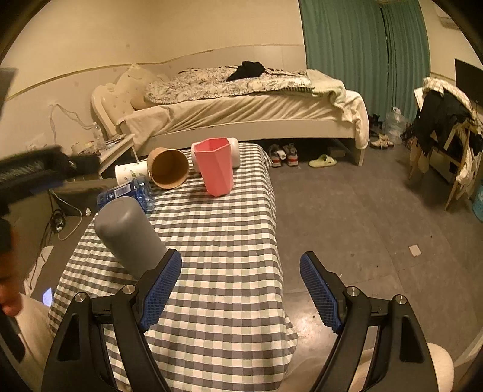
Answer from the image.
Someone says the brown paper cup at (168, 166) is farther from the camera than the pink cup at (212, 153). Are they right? Yes
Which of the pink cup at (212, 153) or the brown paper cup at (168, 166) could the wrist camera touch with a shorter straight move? The pink cup
